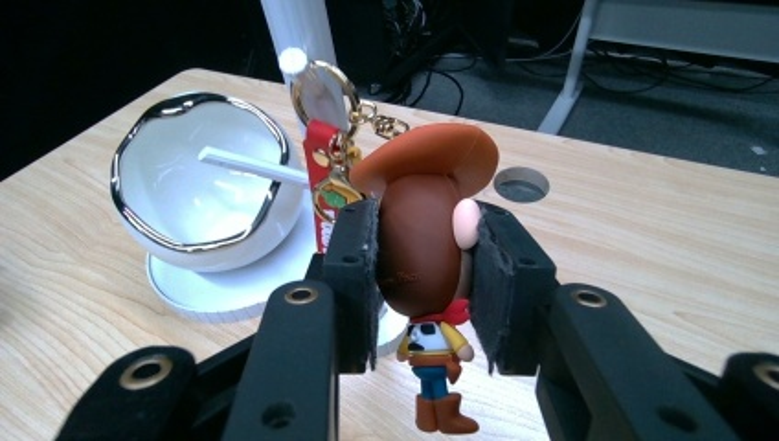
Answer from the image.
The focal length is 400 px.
Hooking the shiny white bowl at pixel 210,215 and towing it rightward across the picture would take it which way, toward the centre or away from the centre?
1: away from the centre
2: toward the centre
Answer: 2
A vertical line starts at the photo's centre and slides sideways. To reach a side edge without ever crossing the shiny white bowl at pixel 210,215, which way should it slide, right or left?
1: right
2: left
Answer: 1
